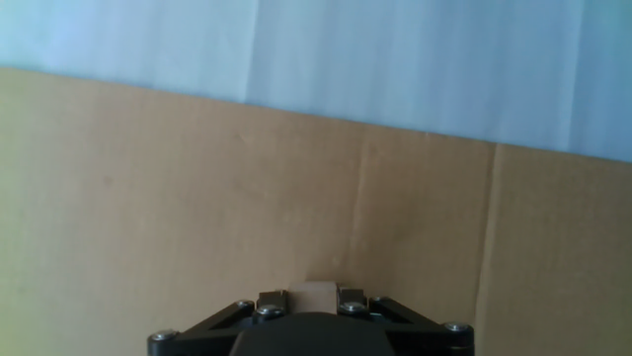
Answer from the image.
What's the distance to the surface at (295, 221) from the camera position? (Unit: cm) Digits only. 30
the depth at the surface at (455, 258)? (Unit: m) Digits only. 0.29
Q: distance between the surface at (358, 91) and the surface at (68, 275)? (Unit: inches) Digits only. 9
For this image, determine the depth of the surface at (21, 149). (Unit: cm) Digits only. 31
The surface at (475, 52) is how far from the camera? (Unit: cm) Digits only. 30
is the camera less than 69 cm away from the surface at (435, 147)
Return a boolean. True
